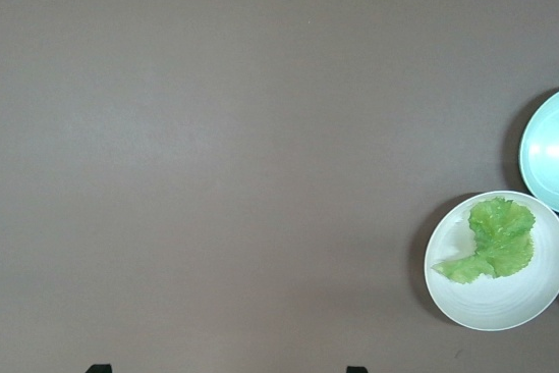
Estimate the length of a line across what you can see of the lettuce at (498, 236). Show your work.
Physical size ≈ 14.3 cm
Edge pixels: (468, 282), (521, 204)
Size in pixels = √((521 − 468)² + (282 − 204)²) = 94 px
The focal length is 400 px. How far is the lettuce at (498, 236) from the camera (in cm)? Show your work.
Distance from the camera = focal length × physical size ÷ size in pixels = 400 × 14.3 ÷ 94 = 60.9 cm
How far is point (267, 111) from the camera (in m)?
0.62
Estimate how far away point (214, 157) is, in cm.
63.2
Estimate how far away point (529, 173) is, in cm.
60.8
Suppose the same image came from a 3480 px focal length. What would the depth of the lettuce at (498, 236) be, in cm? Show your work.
Distance from the camera = focal length × physical size ÷ size in pixels = 3480 × 14.3 ÷ 94 = 529.4 cm
